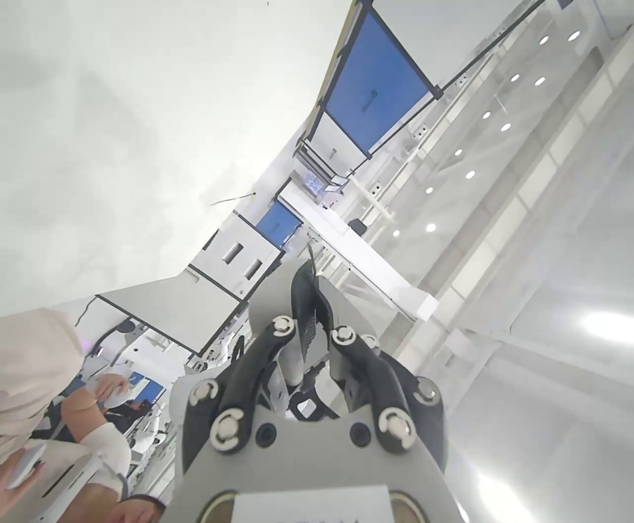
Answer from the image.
camera depth of the point at 366,52 = 1.99 metres.
the point at 398,120 camera range = 2.37 metres.
est. distance the point at 531,150 to the point at 78,206 = 5.64 metres.
range offset the point at 531,150 behind the point at 537,507 = 1.42 metres.
depth to the point at 78,206 = 0.18 metres.
